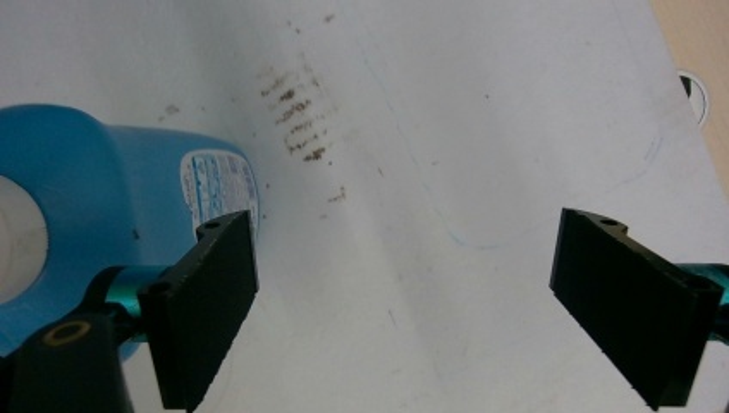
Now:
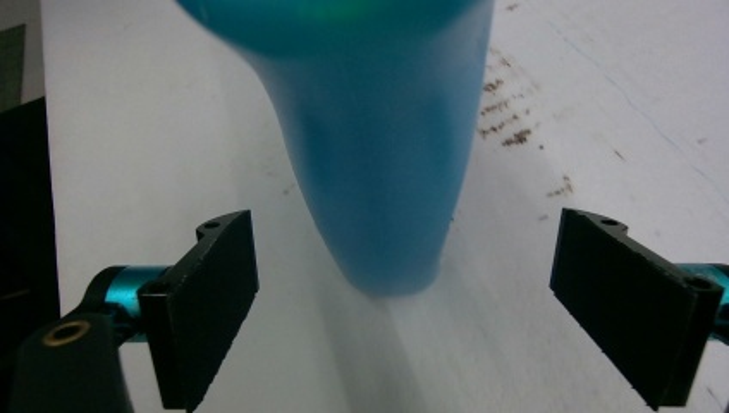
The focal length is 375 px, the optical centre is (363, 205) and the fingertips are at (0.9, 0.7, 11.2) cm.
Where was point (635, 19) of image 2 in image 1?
[423, 45]
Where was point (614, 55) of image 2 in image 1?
[398, 82]
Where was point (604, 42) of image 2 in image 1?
[394, 67]
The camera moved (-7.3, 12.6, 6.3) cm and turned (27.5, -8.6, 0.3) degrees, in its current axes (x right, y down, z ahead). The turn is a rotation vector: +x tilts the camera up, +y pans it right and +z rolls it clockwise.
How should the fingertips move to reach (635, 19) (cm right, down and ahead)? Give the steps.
In image 1: (423, 45)
Lens distortion: small
Corrected for the turn = (423, 45) rotated by (-27.5, 8.6, -0.3) degrees = (476, 232)
Shift in y = 232 - 19 = 213 px
Pixels from centre = 232 - 205 = 27 px
Depth = (focal length * move down - pixels from centre * move ahead) / shift = (375 * 12.6 - 27 * 6.3) / 213 = (4725 - 170.1) / 213 = 4554.9 / 213 = 21.4 cm
Right of the camera: about 15.7 cm
Down from the camera: about -10.7 cm
Offset = (right, down, depth) - fingertips = (15.7, -10.7, 21.4) - (0.9, 0.7, 11.2) = (14.8, -11.4, 10.2) cm
Between the fingers? no
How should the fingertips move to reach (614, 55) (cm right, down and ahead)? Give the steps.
In image 1: (398, 82)
Lens distortion: small
Corrected for the turn = (398, 82) rotated by (-27.5, 8.6, -0.3) degrees = (454, 266)
Shift in y = 266 - 55 = 211 px
Pixels from centre = 266 - 205 = 61 px
Depth = (focal length * move down - pixels from centre * move ahead) / shift = (375 * 12.6 - 61 * 6.3) / 211 = (4725 - 384.3) / 211 = 4340.7 / 211 = 20.6 cm
Right of the camera = (x - centre x) * depth / focal length = (614 - 363) * 20.6 / 375 = 13.8 cm
Down from the camera = (y - centre y) * depth / focal length = (55 - 205) * 20.6 / 375 = -8.2 cm
Offset = (right, down, depth) - fingertips = (13.8, -8.2, 20.6) - (0.9, 0.7, 11.2) = (12.9, -8.9, 9.4) cm
Between the fingers? no
